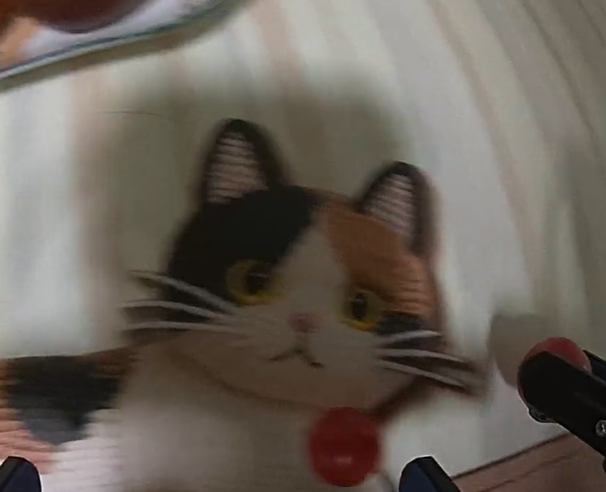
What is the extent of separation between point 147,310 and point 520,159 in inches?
7.19

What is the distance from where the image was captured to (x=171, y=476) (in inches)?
5.15

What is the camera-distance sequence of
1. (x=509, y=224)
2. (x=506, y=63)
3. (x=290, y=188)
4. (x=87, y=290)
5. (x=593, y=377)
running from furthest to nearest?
(x=506, y=63)
(x=509, y=224)
(x=290, y=188)
(x=87, y=290)
(x=593, y=377)

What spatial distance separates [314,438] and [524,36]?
0.835 ft

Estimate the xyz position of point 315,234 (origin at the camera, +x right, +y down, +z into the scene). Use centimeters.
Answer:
(0.5, -0.4, 16.3)

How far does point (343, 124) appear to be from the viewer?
0.583ft

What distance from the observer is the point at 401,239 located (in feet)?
0.558

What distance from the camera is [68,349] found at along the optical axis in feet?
0.439

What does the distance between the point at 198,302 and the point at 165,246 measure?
0.023 metres

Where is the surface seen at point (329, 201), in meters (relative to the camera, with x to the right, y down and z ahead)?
(0.010, -0.017, 0.167)

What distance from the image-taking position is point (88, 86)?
15.9cm

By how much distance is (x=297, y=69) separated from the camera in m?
0.180

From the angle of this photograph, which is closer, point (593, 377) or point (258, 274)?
point (593, 377)

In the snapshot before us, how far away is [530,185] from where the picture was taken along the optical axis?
7.66 inches

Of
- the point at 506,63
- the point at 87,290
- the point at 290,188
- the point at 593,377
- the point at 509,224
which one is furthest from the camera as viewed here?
the point at 506,63

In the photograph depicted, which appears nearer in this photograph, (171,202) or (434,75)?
(171,202)

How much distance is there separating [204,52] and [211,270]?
9.5 cm

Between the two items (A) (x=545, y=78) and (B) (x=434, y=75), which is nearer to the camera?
(B) (x=434, y=75)

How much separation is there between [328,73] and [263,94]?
32mm

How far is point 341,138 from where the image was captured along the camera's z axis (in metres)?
0.176

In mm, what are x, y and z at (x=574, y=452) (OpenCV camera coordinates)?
(139, 89, 169)

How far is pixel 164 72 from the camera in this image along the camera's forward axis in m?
0.167

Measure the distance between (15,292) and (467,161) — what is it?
192mm
